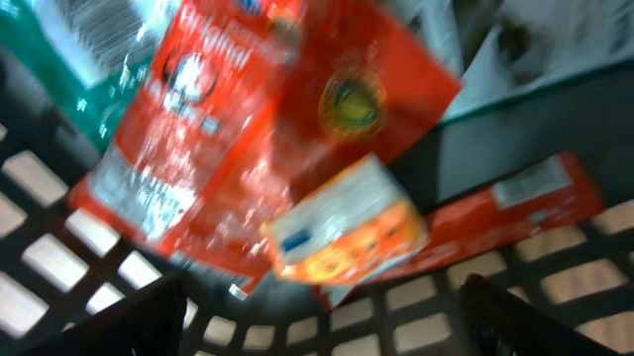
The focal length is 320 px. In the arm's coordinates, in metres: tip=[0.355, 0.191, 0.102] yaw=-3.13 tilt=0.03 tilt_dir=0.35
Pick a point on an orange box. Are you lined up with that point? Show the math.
Orange box: pixel (346, 222)
Spot straight below the gripper: (318, 251)
Gap right in the picture ≈ 0.009 m
Gap up in the picture ≈ 0.010 m
Picture right, in the arm's axes = (cos(yaw), sin(yaw)) = (cos(-3.13), sin(-3.13)) = (-1.000, -0.012)
Picture up, in the arm's axes = (-sin(yaw), cos(yaw)) = (0.012, -1.000)
Move = gap right × picture right + gap up × picture up = 0.009 × (-1.000, -0.012) + 0.010 × (0.012, -1.000) = (-0.009, -0.010) m
Target = tip + move = (0.355, 0.191) + (-0.009, -0.010) = (0.346, 0.181) m
Distance to move = √((-0.009)² + (-0.010)²) = 0.013 m
Lined up (within 0.02 m)? 0.013 < 0.02, so yes
